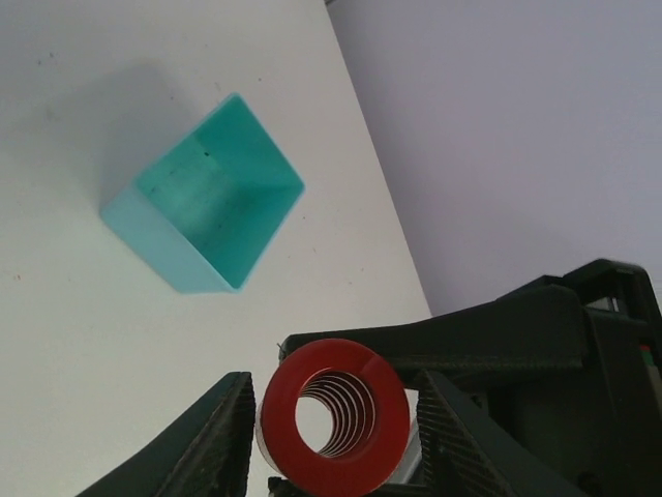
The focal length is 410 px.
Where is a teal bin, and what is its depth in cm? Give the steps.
Pixel: (201, 214)
Opposite edges: (150, 265), (280, 152)
Span in the image = √((280 - 150)² + (265 - 152)²) = 172 px
Real span ≈ 15.4 cm
Distance = focal length × real span / span in the image = 410 × 15.4 / 172 = 36.7 cm
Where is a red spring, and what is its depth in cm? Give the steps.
Pixel: (336, 372)
Opposite edges: (268, 385), (402, 452)
Span in the image = √((402 - 268)² + (452 - 385)²) = 150 px
Real span ≈ 3.2 cm
Distance = focal length × real span / span in the image = 410 × 3.2 / 150 = 8.7 cm
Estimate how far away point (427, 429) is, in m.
0.089
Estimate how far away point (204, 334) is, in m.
0.353
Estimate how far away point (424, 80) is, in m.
0.650
